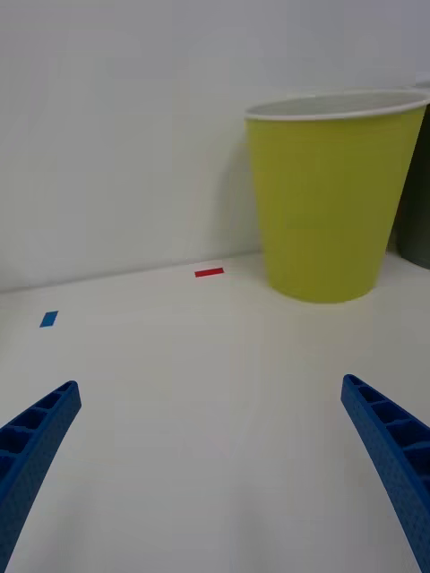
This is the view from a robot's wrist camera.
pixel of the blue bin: can't see any blue bin
farther from lens, the spot at (x=304, y=2) or the spot at (x=160, y=473): the spot at (x=304, y=2)
depth reading for the spot at (x=62, y=120): 46.6 cm
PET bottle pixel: not visible
